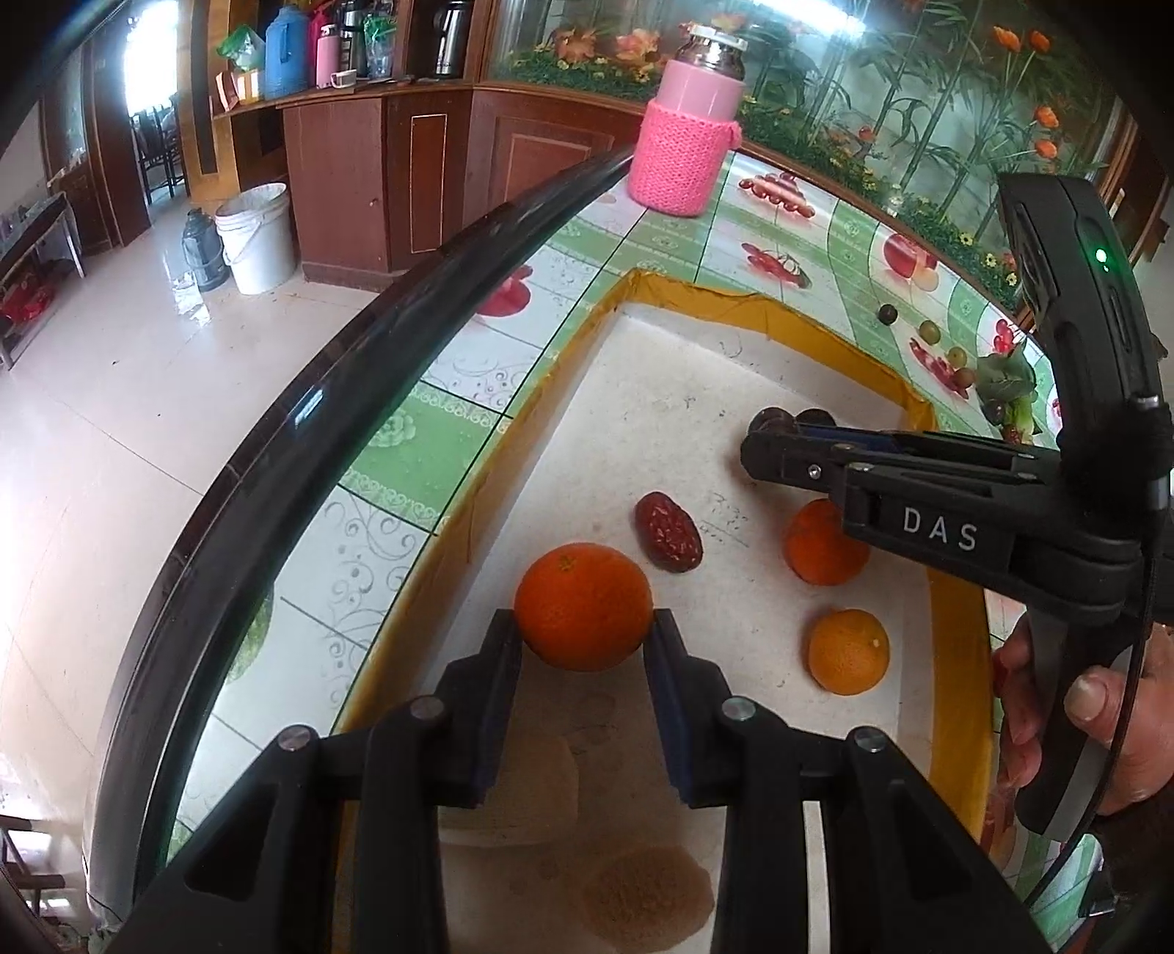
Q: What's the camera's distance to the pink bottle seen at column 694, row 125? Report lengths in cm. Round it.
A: Roughly 25 cm.
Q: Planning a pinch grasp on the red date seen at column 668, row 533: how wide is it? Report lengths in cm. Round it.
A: Close to 2 cm.
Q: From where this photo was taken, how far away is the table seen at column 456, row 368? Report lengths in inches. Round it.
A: It's 7 in away.
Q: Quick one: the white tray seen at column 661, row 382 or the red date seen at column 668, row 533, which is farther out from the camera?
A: I'd go with the white tray.
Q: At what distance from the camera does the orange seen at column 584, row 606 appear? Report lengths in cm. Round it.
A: That's 10 cm.
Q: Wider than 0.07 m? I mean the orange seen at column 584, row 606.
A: No.
